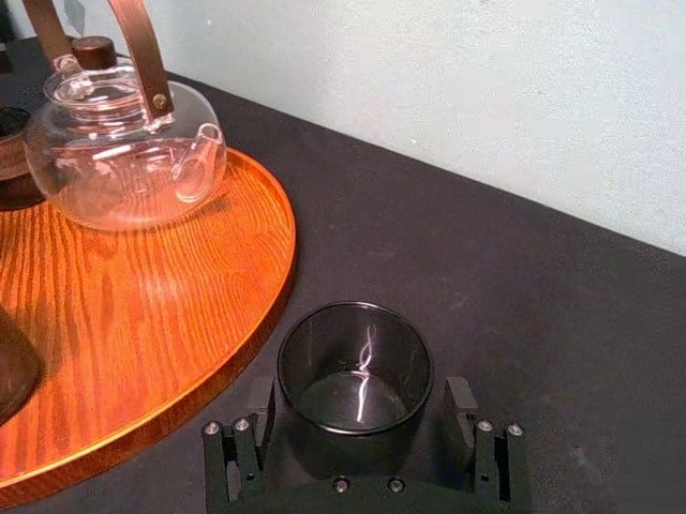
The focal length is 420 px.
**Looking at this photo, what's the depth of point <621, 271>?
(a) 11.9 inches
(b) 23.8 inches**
a

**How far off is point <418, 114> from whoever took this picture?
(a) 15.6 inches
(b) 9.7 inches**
a

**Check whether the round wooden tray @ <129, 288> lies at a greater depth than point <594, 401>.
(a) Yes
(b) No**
a

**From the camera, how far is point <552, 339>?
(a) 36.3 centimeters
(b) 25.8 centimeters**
b

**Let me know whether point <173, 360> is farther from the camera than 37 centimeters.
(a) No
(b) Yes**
a

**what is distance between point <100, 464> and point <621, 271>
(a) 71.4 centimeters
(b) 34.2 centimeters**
b

